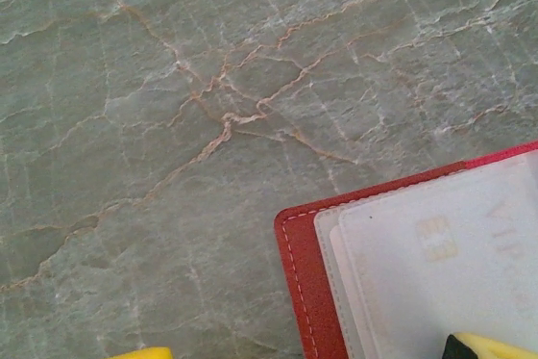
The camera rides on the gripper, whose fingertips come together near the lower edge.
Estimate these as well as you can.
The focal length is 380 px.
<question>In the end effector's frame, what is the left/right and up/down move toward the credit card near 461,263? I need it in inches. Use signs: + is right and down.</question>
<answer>[1.6, -0.7]</answer>
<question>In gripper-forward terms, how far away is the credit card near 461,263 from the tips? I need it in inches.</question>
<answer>0.6</answer>
